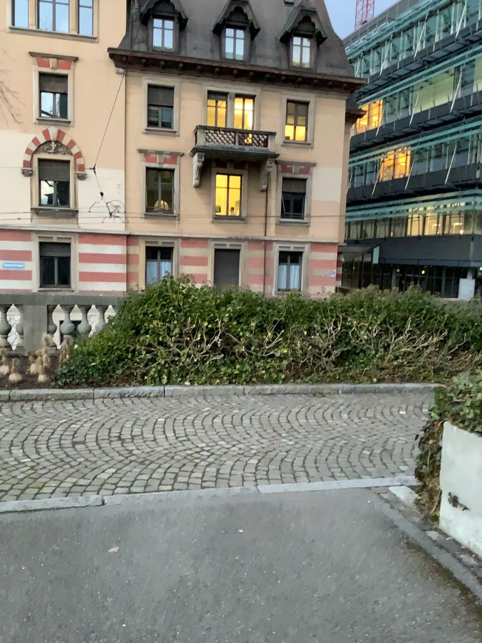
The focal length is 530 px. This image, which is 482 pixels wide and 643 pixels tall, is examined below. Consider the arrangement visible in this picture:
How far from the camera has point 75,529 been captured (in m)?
3.09

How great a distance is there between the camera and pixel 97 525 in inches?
124

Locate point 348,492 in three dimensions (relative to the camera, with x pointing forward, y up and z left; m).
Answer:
(3.71, -1.24, -0.76)

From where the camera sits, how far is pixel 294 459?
15.0 feet

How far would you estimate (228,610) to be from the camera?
2.32 m

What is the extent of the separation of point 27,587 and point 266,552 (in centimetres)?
122

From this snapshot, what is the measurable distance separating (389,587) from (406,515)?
780 mm

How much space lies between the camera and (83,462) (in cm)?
433

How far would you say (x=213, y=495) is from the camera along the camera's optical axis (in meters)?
3.65

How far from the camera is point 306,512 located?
3393mm

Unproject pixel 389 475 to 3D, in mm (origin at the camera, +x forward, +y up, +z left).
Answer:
(4398, -1327, -1235)

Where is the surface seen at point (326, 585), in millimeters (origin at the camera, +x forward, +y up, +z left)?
(2621, -1336, -426)

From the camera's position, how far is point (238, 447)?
184 inches

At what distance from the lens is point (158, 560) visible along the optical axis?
2.80 meters
